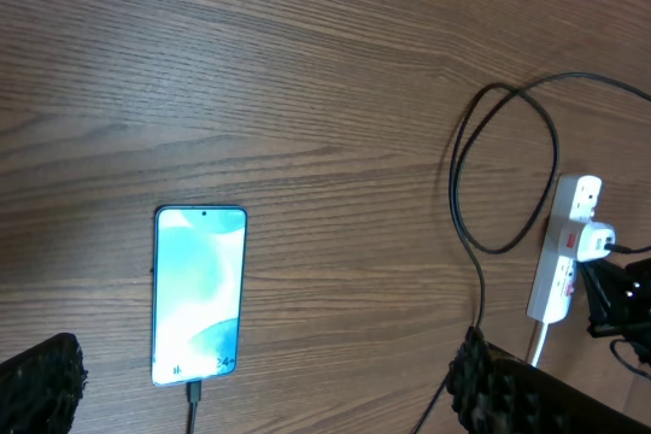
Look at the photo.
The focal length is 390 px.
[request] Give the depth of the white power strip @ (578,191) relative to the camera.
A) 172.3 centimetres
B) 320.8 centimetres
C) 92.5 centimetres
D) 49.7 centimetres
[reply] D
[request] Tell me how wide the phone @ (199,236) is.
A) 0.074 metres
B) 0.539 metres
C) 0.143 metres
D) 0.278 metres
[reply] A
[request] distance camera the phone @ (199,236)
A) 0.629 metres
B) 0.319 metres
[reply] B
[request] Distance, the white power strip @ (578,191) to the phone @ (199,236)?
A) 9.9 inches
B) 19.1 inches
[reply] B
